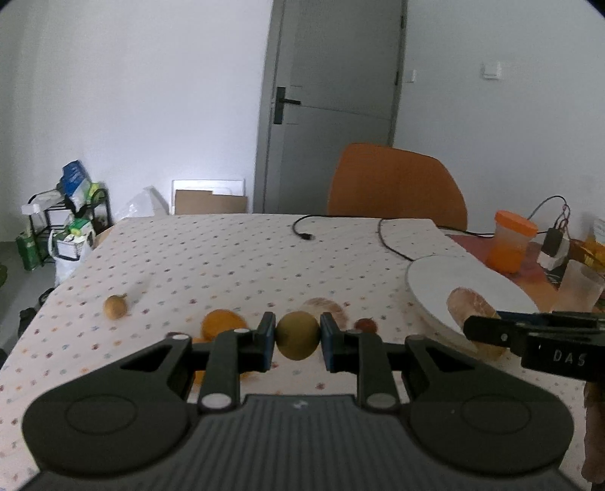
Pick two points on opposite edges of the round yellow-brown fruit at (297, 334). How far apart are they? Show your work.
Actual span ≈ 2.6 cm
Opposite edges: (297, 311), (297, 360)
Span in the image = 360 − 311 = 49 px
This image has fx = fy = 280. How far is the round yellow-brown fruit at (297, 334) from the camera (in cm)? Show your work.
Depth = focal length × actual span / span in the image = 280 × 2.6 / 49 = 14.9 cm
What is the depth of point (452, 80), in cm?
108.4
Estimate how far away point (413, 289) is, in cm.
31.2
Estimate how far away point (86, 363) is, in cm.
19.0
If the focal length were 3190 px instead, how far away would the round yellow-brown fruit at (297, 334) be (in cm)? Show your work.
Depth = focal length × actual span / span in the image = 3190 × 2.6 / 49 = 169.3 cm
